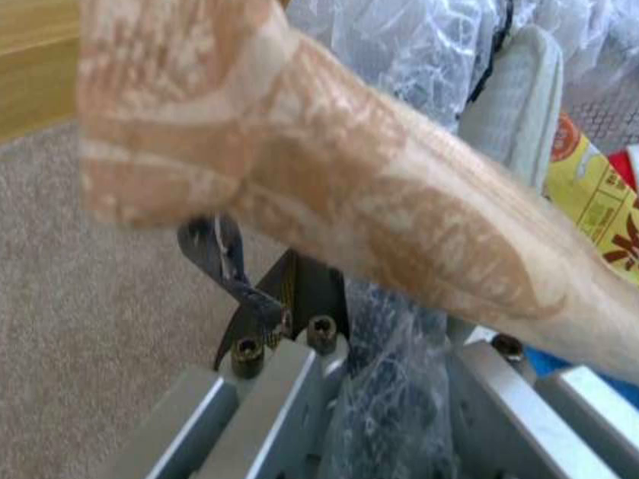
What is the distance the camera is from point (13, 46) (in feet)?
1.285

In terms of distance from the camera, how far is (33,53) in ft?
1.329

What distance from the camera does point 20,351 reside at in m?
0.354

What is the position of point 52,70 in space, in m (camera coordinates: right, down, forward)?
(-0.314, -0.149, 0.428)

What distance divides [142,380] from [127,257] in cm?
11.4

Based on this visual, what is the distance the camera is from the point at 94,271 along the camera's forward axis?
409mm

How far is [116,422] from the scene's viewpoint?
1.166 feet

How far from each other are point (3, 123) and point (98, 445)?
1.005 ft

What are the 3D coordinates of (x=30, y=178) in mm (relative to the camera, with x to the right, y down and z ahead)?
(-342, -54, 430)

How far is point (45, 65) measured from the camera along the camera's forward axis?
42.0 cm

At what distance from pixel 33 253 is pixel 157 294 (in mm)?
133

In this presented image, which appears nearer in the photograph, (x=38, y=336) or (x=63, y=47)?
(x=38, y=336)

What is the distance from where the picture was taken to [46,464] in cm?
32.5

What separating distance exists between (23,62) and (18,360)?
0.244 meters

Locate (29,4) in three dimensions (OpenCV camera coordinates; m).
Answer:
(-0.339, -0.206, 0.425)

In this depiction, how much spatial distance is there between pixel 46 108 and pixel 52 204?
9.7 centimetres

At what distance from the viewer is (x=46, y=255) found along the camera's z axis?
15.73 inches

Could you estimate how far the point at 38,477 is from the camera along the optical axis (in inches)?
12.56

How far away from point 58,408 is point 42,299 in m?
0.091

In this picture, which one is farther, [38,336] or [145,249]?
[145,249]
